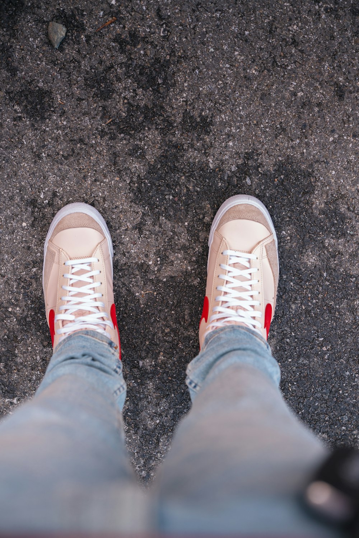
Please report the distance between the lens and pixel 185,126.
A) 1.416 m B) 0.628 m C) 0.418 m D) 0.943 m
B
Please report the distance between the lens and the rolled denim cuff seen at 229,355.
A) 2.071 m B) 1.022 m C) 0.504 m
C
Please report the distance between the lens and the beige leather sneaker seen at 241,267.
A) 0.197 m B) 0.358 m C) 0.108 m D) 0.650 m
D
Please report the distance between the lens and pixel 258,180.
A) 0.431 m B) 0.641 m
B
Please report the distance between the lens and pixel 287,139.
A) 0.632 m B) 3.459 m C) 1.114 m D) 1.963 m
A
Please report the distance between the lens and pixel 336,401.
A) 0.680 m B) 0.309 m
A
